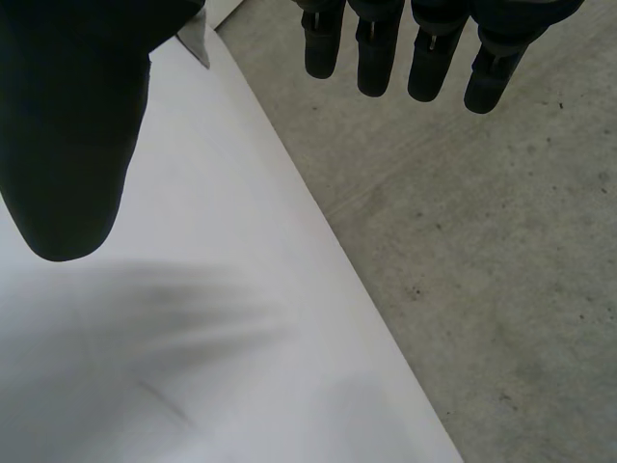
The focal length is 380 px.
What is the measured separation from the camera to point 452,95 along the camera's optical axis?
2.195 ft

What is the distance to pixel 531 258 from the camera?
58.3 centimetres

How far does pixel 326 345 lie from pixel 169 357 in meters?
0.219

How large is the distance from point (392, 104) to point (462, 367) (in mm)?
479

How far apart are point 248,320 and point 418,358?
0.418 meters

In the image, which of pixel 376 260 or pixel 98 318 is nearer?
pixel 98 318

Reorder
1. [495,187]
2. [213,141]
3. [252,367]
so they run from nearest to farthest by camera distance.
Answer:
[252,367], [213,141], [495,187]

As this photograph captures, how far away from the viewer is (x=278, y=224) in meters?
0.515

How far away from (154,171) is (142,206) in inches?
2.18

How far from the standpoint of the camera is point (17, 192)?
88 millimetres

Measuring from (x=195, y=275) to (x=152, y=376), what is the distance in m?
0.098

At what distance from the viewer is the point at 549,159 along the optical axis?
0.590m

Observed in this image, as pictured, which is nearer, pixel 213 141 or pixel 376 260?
pixel 213 141

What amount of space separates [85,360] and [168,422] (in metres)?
0.057

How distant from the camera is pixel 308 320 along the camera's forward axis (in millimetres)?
417

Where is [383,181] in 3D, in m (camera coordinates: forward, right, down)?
(0.705, 0.145, -0.086)

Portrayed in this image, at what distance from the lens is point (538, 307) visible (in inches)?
22.49

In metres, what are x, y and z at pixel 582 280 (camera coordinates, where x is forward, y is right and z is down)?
(0.551, 0.407, 0.076)

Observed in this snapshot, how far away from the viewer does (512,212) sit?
60.3 centimetres

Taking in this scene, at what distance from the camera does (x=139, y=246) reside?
269 millimetres

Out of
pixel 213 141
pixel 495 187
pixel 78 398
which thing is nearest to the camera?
pixel 78 398

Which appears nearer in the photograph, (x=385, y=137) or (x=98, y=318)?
(x=98, y=318)

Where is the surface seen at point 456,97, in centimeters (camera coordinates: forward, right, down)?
(66.5, 26.6, -23.0)
